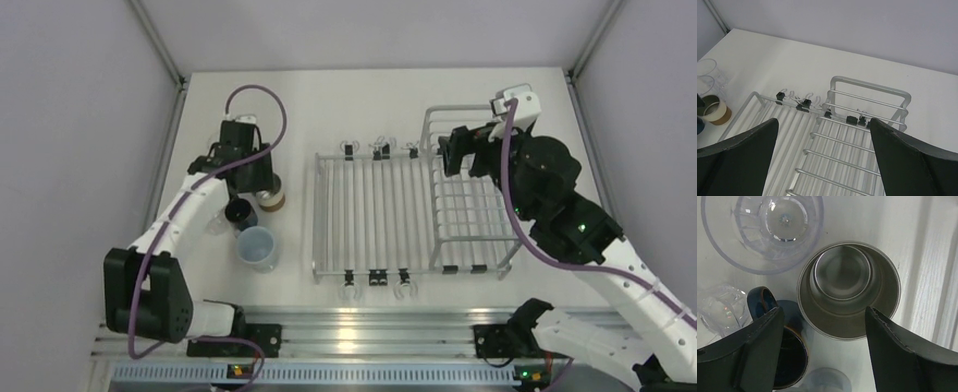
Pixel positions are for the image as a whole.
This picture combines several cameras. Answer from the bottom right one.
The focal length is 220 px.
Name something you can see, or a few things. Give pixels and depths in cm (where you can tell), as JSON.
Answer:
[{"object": "dark blue mug", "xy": [790, 347], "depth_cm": 19.2}, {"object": "clear cup", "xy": [762, 208]}, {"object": "upright tan metallic cup", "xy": [848, 290], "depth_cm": 24.4}]

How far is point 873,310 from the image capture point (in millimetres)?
137

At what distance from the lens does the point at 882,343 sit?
0.11 metres

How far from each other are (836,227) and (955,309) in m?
0.17

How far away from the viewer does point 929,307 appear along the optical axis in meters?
0.25

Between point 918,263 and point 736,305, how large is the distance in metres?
0.21

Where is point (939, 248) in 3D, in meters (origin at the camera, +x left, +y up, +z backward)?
(-0.120, 0.049, -0.235)

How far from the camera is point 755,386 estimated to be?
0.09m

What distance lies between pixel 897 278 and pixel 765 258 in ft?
0.48

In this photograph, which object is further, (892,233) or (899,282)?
(892,233)

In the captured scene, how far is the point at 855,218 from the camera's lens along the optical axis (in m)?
0.23

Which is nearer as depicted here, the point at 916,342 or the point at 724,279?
the point at 916,342

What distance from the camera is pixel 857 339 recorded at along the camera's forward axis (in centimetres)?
17.8

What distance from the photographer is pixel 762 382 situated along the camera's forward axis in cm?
10.4

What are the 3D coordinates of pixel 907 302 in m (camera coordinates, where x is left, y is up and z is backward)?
(-0.092, -0.009, -0.253)

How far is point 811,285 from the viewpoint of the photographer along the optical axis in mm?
223

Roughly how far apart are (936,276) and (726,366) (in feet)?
0.78

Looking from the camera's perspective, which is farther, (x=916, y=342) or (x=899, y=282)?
(x=899, y=282)
